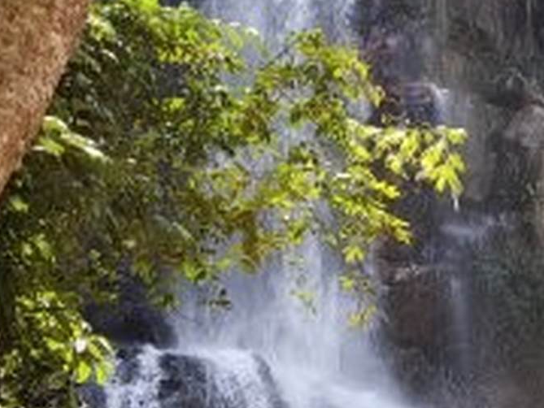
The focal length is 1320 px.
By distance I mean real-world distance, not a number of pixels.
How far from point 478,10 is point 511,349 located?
7.16 metres

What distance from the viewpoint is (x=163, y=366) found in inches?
530

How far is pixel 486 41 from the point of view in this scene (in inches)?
870

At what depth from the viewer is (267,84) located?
15.8ft

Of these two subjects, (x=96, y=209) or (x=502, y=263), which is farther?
(x=502, y=263)

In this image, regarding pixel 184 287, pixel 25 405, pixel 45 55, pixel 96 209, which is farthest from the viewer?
pixel 184 287

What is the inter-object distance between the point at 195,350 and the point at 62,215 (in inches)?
404

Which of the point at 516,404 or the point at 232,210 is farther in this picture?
the point at 516,404

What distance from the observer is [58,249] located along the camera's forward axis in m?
4.92

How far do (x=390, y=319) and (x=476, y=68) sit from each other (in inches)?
231

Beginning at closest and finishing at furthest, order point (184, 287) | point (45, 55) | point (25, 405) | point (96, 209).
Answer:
point (45, 55)
point (96, 209)
point (25, 405)
point (184, 287)

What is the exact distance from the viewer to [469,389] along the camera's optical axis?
17335 mm

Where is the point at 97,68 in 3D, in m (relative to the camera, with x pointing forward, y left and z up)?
(4.89, 0.63, 0.49)

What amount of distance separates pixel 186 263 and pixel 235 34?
0.87 metres

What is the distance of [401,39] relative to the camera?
1970 centimetres

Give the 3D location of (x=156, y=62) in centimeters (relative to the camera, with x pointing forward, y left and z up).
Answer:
(522, 45, 55)

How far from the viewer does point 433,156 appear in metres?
4.32

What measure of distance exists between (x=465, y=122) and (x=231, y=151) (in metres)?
14.6

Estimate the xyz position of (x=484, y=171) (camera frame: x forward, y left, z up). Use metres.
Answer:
(19.42, -3.15, 0.47)

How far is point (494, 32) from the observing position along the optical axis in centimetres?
2257

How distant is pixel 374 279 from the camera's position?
17.0 metres

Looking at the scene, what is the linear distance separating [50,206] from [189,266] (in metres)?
0.57

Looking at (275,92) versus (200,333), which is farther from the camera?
(200,333)
